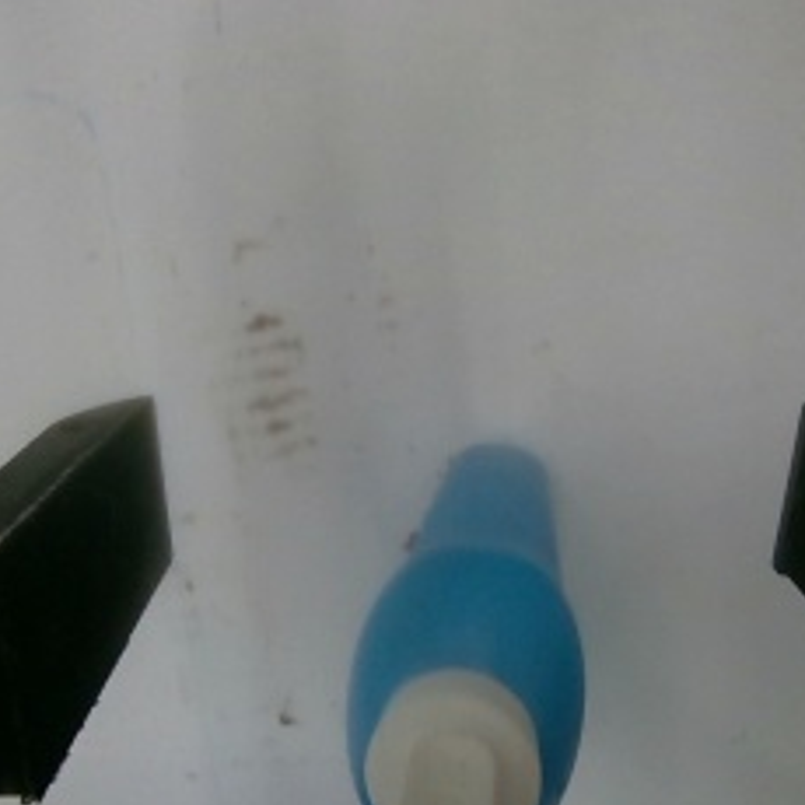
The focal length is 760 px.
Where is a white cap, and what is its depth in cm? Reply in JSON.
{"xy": [453, 750], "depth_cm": 13.3}
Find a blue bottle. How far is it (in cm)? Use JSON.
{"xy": [470, 677], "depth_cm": 14.3}
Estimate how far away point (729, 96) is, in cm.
29.0
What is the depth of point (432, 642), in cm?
15.1
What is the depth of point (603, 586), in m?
0.319
